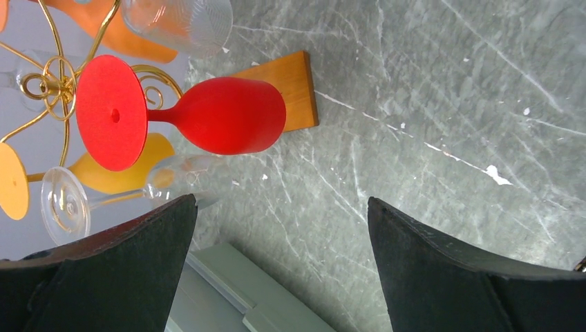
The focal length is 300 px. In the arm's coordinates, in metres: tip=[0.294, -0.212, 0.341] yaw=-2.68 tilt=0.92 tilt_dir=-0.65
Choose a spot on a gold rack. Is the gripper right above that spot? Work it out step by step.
Gold rack: pixel (57, 86)
Spot straight below the gripper: (401, 162)
Error right in the picture ≈ -0.235 m
Error up in the picture ≈ 0.077 m
Picture right, in the arm's axes = (cos(yaw), sin(yaw)) = (cos(-2.68), sin(-2.68)) = (-0.895, -0.445)
Picture up, in the arm's axes = (-sin(yaw), cos(yaw)) = (0.445, -0.895)
Move = error right · picture right + error up · picture up = -0.235 · (-0.895, -0.445) + 0.077 · (0.445, -0.895) = (0.245, 0.036) m
New position = tip + move = (0.294, -0.212) + (0.245, 0.036) = (0.539, -0.176) m
Distance to move = √(0.245² + 0.036²) = 0.248 m
Lined up (within 0.02 m)? 0.248 ≥ 0.02, so no
